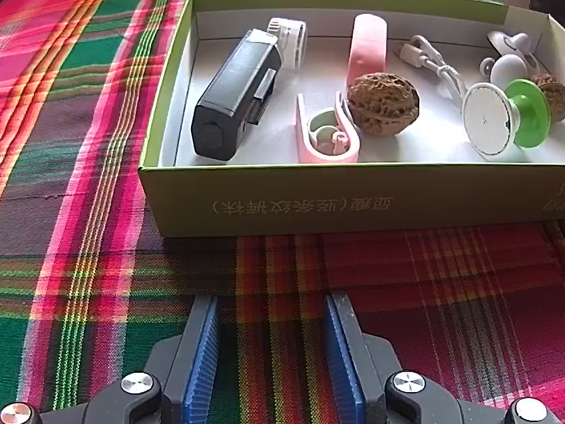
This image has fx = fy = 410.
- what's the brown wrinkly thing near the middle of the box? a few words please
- a walnut
- So how far away from us is the black block near (235, 94) in this picture? Measure in cm. Round it. Say it as you would aloud.
- fifteen centimetres
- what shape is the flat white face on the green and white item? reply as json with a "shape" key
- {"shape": "round"}
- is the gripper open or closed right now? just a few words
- it's open
- In this image, is the black block near (235, 94) narrower than 1.4 centimetres? Reply YES or NO.
- NO
